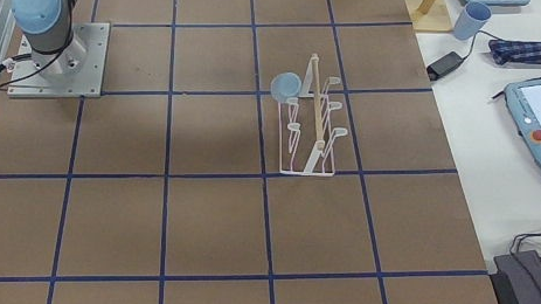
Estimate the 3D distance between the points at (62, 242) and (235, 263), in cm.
39.5
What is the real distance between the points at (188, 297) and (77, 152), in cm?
44.8
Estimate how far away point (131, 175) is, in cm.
106.1
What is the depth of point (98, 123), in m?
1.136
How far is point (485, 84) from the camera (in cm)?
127.5
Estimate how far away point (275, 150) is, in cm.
109.0
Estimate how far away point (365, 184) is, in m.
1.048
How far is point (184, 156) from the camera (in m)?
1.087
